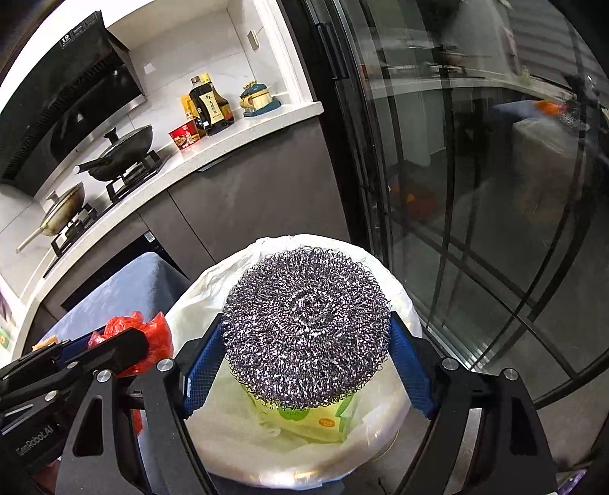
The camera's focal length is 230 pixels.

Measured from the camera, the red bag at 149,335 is 11 centimeters away.
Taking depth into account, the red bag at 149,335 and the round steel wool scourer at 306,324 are 9 centimeters apart.
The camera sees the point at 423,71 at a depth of 29 centimeters.
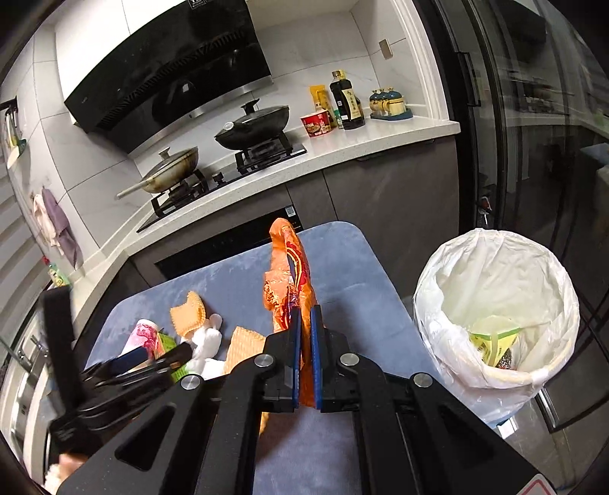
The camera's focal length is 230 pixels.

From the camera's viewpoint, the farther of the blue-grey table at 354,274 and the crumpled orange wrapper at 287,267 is the blue-grey table.
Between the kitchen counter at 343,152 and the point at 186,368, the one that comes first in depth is the point at 186,368.
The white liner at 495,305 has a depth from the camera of 33 centimeters.
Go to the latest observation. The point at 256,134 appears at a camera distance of 77 centimeters.
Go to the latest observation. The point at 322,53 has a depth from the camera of 86 centimeters.
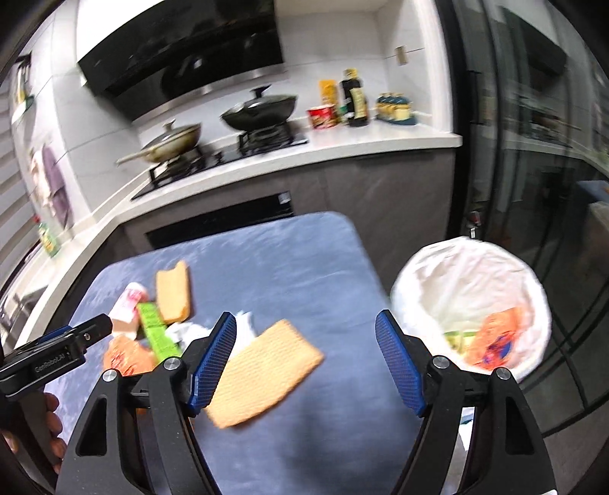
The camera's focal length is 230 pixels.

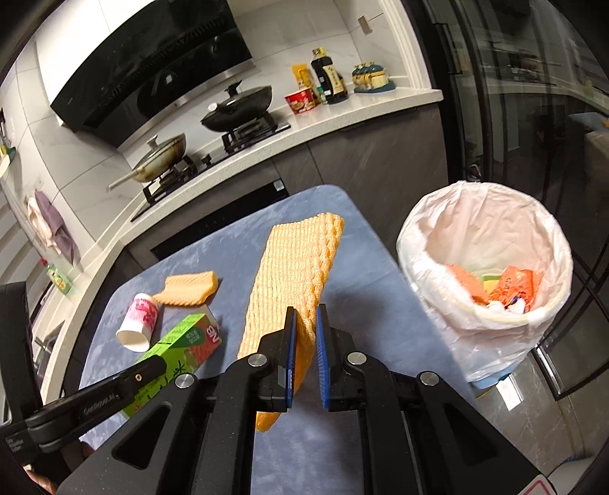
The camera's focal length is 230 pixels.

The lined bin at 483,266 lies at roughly 36 centimeters from the camera.
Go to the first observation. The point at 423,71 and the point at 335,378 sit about 48 centimeters from each other.
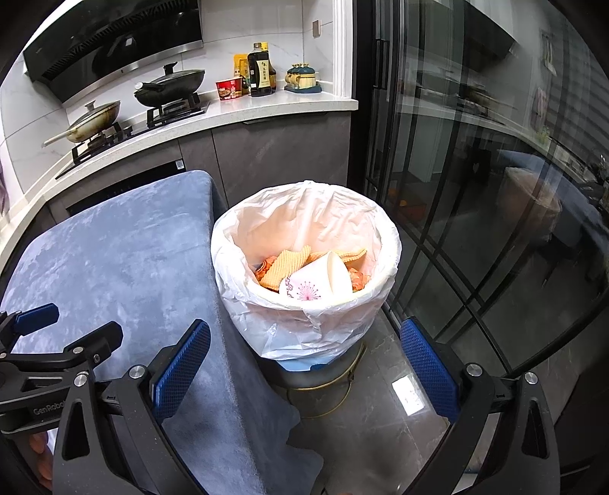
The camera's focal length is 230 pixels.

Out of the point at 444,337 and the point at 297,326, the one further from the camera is the point at 444,337.
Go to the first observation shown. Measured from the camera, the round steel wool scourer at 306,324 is 10 centimeters away.
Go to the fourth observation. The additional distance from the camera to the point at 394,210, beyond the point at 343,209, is 50 centimeters.
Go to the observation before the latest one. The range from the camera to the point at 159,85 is 75 centimeters.
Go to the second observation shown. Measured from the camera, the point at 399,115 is 80 centimeters away.
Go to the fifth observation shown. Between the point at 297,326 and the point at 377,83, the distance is 88 centimeters.
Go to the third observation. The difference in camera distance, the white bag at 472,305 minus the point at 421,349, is 30 centimeters.
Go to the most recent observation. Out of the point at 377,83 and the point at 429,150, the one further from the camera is the point at 377,83.
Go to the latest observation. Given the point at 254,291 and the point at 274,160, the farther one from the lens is the point at 274,160.
